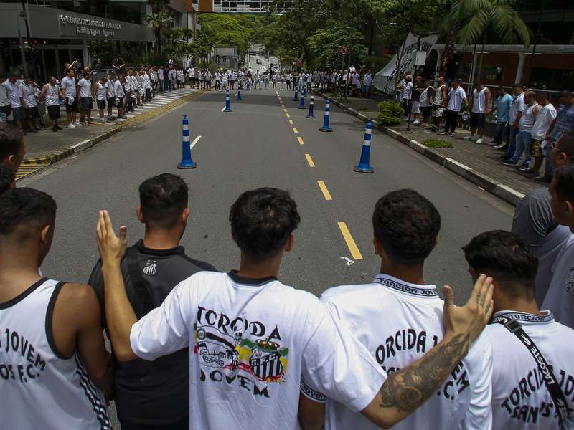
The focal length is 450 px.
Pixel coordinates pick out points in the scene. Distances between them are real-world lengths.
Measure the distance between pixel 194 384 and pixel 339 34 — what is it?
33687 mm

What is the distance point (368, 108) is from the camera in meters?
25.8

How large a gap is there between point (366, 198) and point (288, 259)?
11.2ft

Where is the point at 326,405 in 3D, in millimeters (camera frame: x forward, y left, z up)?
(1836, -161, -773)

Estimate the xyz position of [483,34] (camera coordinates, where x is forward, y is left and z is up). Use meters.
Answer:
(21.10, -9.14, 8.41)

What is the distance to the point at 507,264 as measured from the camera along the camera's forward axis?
6.65 feet

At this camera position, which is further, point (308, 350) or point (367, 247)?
point (367, 247)

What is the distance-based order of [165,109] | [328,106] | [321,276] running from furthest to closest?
[165,109] → [328,106] → [321,276]

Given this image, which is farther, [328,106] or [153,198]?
[328,106]

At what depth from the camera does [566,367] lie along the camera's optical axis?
72.0 inches

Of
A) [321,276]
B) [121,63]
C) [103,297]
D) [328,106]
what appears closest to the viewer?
[103,297]

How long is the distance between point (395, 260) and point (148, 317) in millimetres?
1056

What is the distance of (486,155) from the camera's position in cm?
1285

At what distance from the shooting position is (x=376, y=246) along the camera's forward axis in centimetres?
203

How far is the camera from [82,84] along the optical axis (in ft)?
49.6

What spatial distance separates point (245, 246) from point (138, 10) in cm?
4388

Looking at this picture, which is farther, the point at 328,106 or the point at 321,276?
the point at 328,106

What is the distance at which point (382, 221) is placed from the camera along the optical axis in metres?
1.94

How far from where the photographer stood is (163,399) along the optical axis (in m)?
2.07

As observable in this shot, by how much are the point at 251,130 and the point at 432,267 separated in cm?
1242

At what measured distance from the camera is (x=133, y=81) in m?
20.6

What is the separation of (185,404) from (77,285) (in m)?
0.75

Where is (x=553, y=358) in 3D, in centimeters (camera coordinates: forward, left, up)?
(183, -107, -58)
